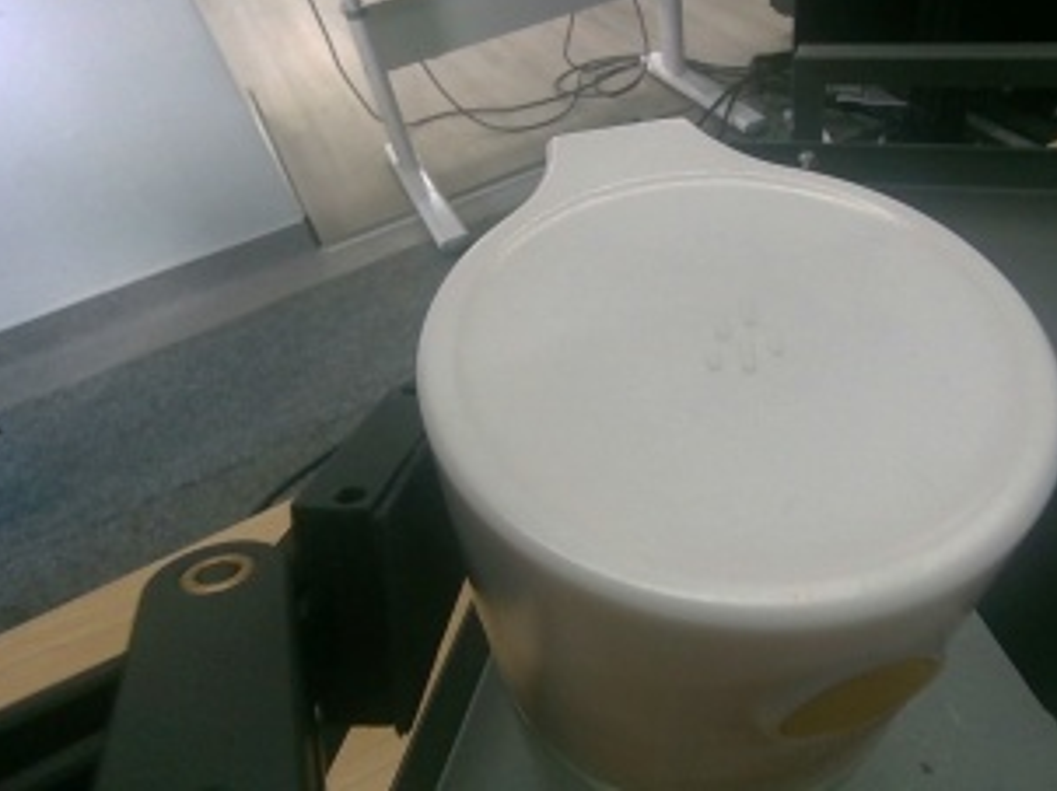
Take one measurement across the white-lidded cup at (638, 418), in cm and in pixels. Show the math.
True size ~ 6.2 cm
Edge pixels: (443, 288), (953, 628)
Size in the image = sqrt((953 - 443)**2 + (628 - 288)**2) = 613 px
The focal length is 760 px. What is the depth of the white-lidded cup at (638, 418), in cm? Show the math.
Depth = focal length * true size / size in the image = 760 * 6.2 / 613 = 7.7 cm
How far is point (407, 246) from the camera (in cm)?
174.1
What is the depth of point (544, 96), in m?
2.12
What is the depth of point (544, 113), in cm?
206.0
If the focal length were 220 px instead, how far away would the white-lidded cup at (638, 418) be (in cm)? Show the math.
Depth = focal length * true size / size in the image = 220 * 6.2 / 613 = 2.2 cm
